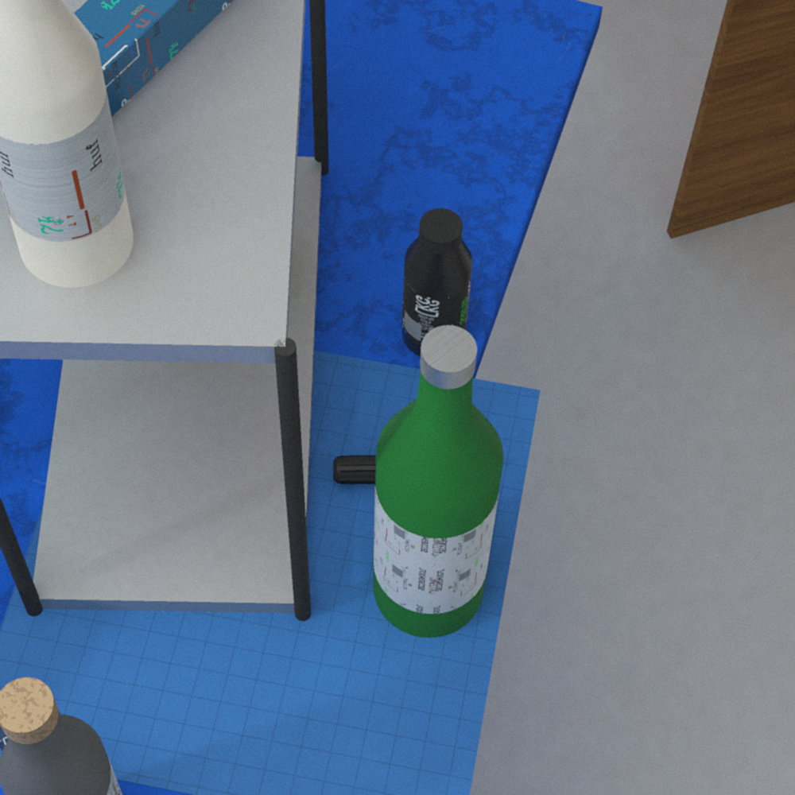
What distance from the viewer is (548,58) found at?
1.406m

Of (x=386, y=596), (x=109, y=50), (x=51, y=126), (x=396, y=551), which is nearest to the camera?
(x=51, y=126)

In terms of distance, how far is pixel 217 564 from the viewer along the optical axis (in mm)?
1136

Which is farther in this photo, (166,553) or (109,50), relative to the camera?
(166,553)

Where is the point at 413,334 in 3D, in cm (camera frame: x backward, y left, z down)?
(-122.9, -1.1, -4.7)

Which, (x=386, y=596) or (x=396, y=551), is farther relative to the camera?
(x=386, y=596)

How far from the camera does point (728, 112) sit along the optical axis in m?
2.091

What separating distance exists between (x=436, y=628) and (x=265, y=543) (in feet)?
0.432

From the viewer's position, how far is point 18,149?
0.774 m

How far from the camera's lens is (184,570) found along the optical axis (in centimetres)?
113.3

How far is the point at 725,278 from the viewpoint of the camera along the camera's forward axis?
2.265m

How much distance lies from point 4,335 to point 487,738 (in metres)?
1.189

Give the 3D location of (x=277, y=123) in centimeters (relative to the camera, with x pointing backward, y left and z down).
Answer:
(-92.9, 6.7, -15.3)

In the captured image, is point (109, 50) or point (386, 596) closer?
point (109, 50)

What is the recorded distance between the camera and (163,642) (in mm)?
1123

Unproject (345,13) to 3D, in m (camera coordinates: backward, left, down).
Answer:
(-1.428, 0.045, -0.329)

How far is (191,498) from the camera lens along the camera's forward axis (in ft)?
3.812

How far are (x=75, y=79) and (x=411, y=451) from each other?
308 millimetres

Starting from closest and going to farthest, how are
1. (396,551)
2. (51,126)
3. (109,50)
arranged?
(51,126)
(109,50)
(396,551)

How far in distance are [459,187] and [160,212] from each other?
47.7 cm

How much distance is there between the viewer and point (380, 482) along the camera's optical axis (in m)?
0.990

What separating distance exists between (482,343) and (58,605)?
1.207 ft

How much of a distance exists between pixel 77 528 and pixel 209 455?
105 mm
